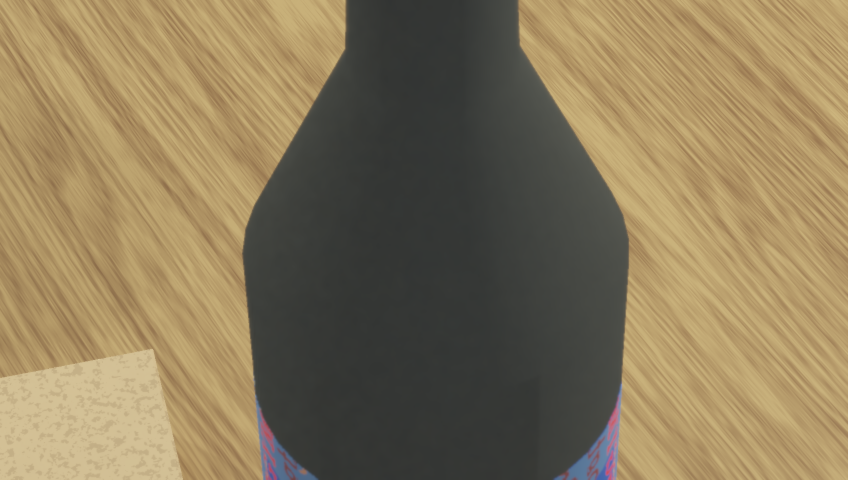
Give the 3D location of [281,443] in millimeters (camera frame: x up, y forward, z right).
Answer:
(-41, 544, -29)

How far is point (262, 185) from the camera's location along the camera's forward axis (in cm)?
80.1

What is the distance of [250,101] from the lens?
825 millimetres

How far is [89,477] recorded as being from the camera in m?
0.685

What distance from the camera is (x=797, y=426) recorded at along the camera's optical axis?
73.7 cm

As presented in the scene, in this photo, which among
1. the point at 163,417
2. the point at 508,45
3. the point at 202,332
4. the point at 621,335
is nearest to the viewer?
the point at 508,45

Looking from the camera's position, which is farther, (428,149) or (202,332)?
(202,332)

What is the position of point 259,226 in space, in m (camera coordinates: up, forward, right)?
(0.003, 0.524, -0.032)

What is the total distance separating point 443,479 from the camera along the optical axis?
0.525m

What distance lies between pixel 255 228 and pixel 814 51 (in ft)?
1.150

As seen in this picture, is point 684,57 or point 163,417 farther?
point 684,57

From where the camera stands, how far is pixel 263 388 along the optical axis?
540 mm

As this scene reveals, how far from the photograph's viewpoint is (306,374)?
0.516 metres

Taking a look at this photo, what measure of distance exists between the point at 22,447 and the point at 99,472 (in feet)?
0.072

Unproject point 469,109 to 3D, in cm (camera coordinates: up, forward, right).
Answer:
(2.3, 48.4, 0.8)

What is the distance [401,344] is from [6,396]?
0.746ft

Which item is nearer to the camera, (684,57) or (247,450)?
(247,450)

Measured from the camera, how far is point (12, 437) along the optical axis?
2.278 ft

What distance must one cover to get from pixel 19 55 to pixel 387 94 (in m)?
0.379

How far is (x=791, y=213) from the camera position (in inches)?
31.13

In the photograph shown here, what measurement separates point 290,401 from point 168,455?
168 millimetres

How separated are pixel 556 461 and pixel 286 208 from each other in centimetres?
7.5

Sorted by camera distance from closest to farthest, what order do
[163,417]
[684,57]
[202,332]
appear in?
[163,417], [202,332], [684,57]
